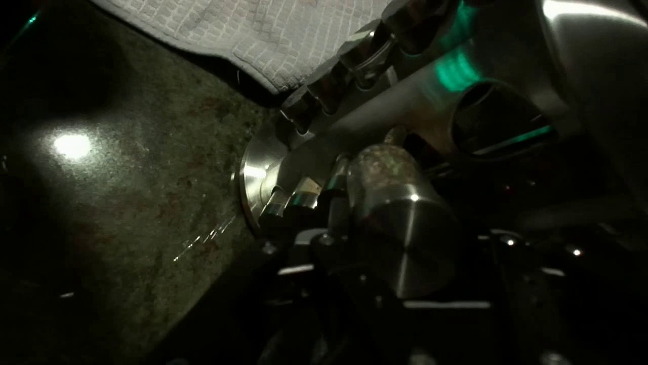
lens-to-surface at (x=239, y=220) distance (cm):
40
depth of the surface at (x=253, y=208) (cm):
39
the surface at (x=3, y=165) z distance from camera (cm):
31
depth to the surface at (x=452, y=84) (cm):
20
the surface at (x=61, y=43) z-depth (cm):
35
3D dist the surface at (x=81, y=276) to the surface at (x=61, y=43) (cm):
22
